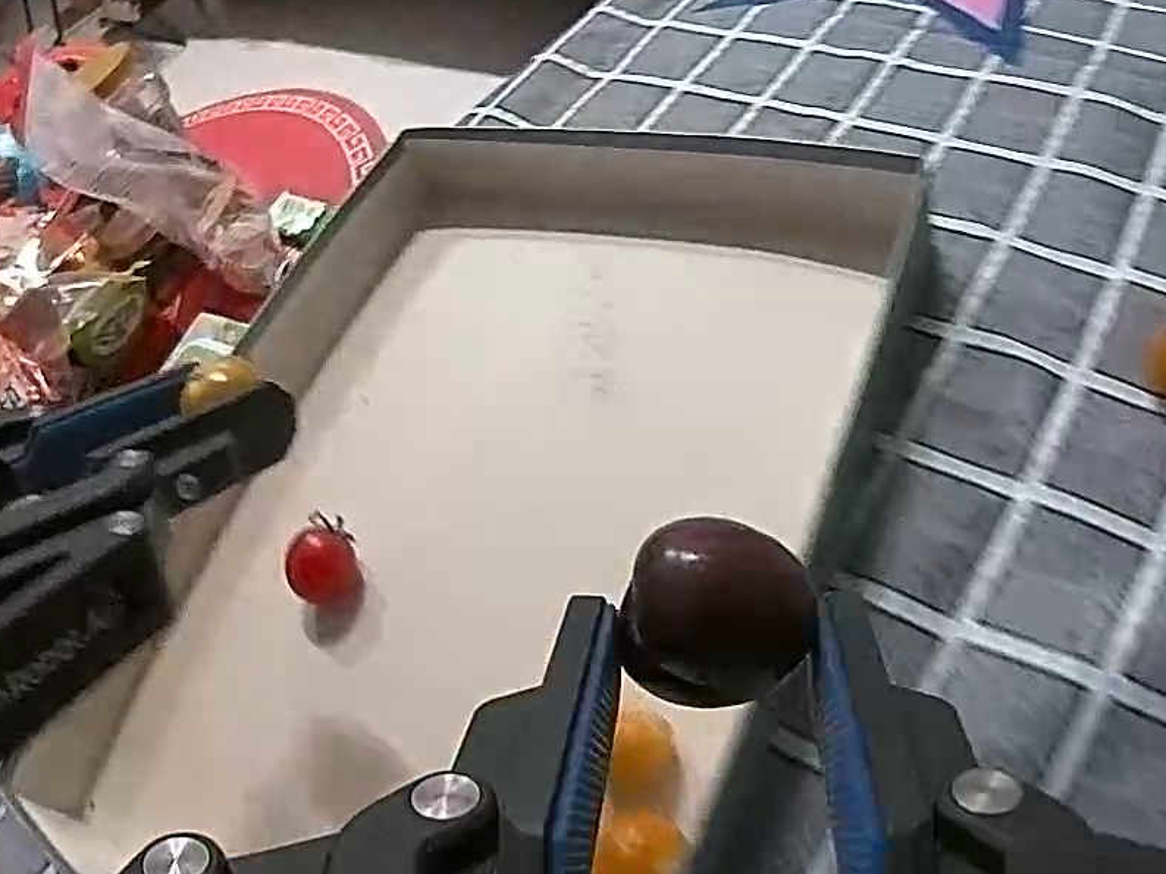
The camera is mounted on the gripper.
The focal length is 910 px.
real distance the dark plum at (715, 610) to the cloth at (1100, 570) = 138 millimetres.
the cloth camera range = 209 millimetres.
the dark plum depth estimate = 113 millimetres.
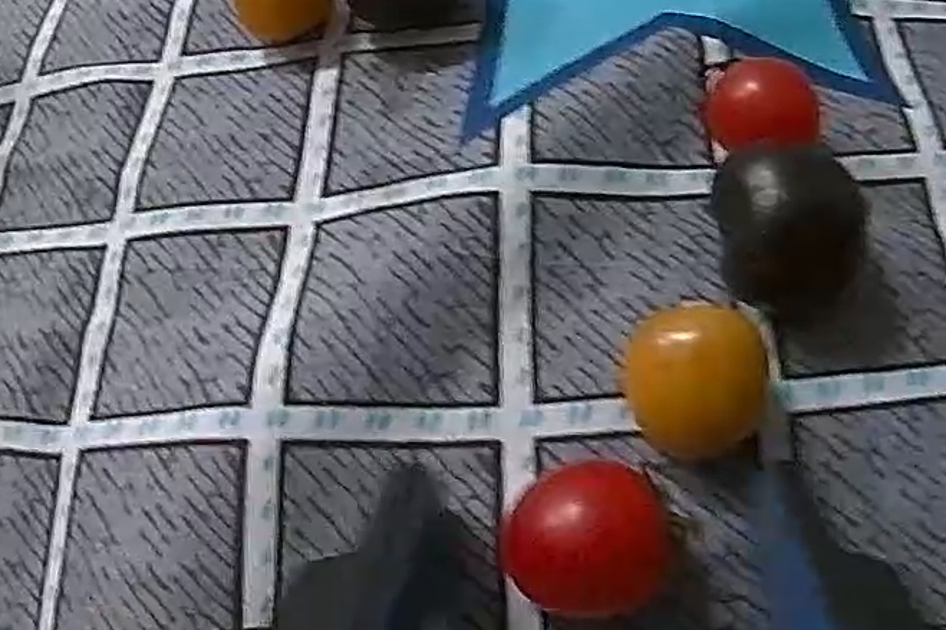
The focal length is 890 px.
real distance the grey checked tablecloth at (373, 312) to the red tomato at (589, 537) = 57 millimetres.
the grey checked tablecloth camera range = 143 millimetres.
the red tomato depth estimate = 107 millimetres.
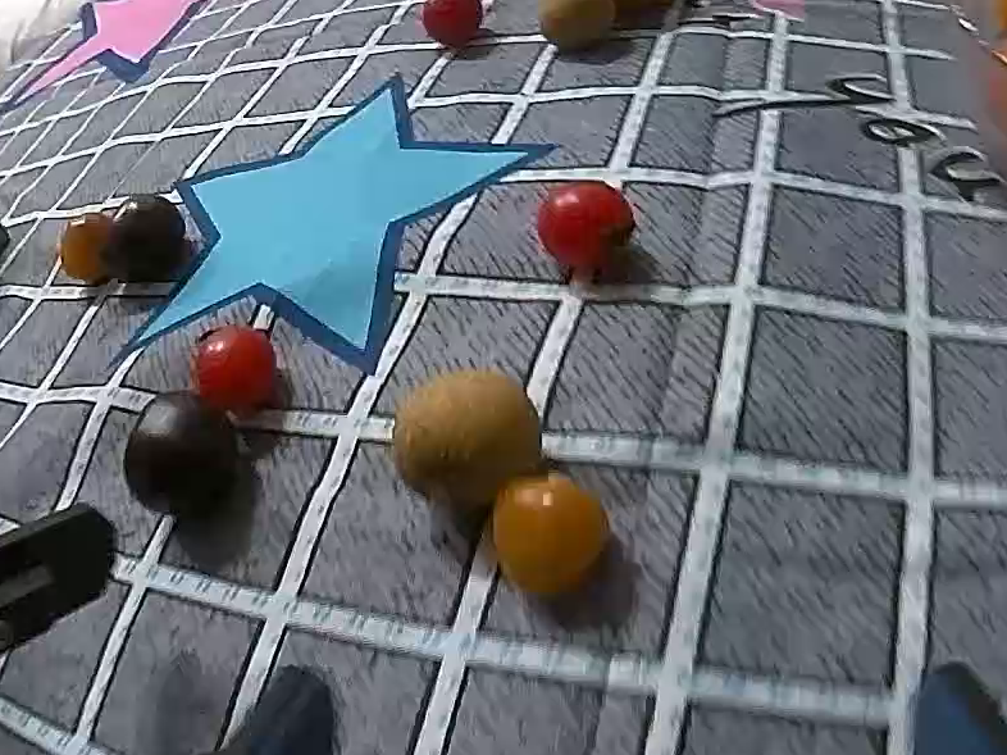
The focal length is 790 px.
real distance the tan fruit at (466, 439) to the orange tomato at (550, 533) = 22 millimetres.
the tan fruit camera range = 134 millimetres.
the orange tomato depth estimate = 130 millimetres.
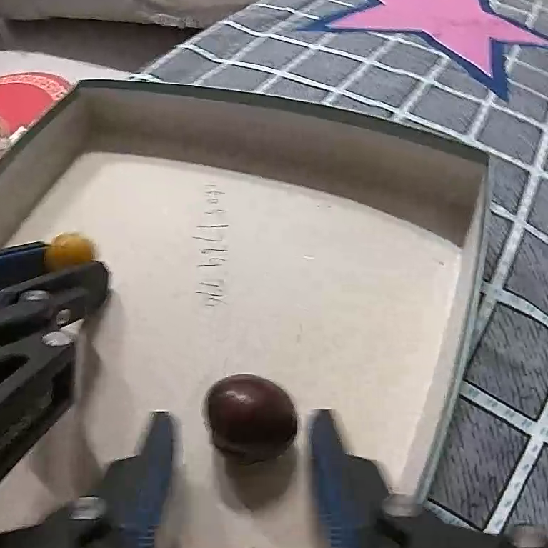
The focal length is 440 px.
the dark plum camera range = 115 millimetres.
